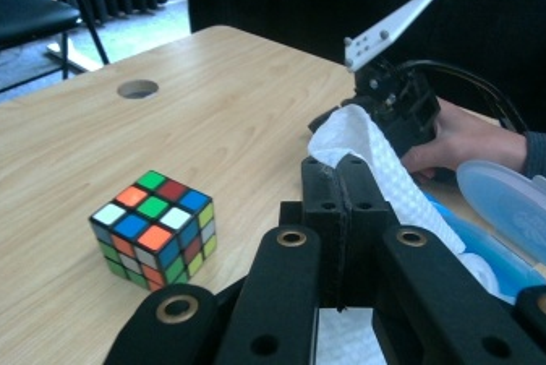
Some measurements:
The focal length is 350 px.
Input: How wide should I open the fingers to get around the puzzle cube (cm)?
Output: around 8.7 centimetres
